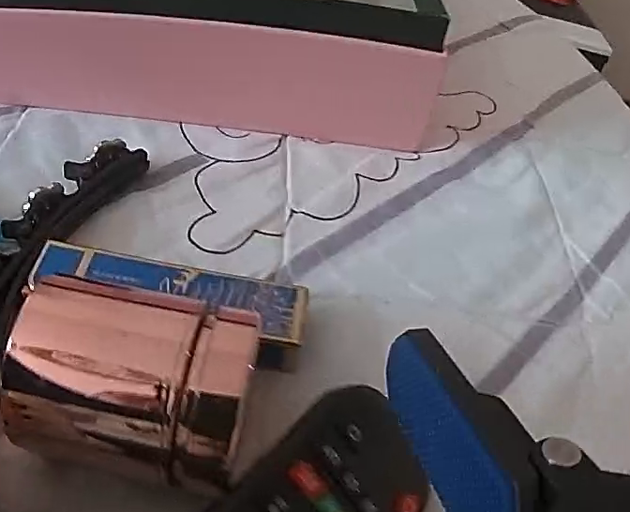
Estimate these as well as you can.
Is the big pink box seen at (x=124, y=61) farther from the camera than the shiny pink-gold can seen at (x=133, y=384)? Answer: Yes.
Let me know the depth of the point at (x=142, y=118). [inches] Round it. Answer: 9 in.
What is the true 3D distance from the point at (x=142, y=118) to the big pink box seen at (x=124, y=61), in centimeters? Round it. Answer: 3 cm.
